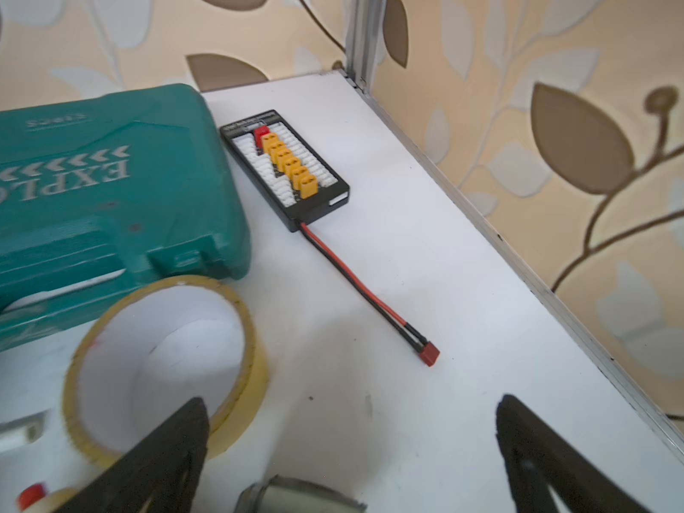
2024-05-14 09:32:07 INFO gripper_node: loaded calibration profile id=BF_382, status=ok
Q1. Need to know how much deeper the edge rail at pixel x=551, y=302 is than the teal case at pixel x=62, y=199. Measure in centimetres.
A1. Approx. 8.4 cm.

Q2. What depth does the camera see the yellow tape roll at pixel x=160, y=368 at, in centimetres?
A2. Approx. 19.0 cm.

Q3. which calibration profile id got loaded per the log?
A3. BF_382

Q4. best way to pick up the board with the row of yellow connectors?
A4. grip the board body, don't pull the wires

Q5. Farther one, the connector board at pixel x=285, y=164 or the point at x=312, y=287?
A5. The connector board at pixel x=285, y=164.

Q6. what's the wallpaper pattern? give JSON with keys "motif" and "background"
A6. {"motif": "leaves on stems", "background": "beige"}

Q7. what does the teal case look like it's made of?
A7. It looks like hard molded plastic.

